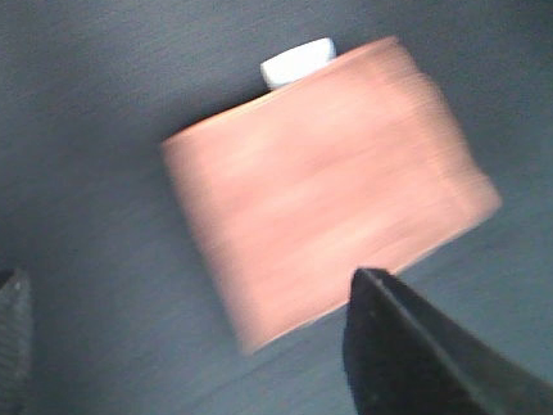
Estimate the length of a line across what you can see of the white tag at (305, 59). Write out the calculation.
True size ≈ 5.4 cm
Endpoints: (263, 77), (334, 47)
Size in the image = sqrt((334 - 263)^2 + (77 - 47)^2) = 77 px
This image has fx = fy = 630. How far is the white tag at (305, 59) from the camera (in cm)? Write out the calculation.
Depth = focal length * true size / size in the image = 630 * 5.4 / 77 = 44.2 cm
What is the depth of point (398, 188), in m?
0.42
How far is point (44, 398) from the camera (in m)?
0.36
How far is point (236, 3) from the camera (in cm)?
41.9
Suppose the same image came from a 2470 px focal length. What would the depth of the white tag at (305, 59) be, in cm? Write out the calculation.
Depth = focal length * true size / size in the image = 2470 * 5.4 / 77 = 173.2 cm
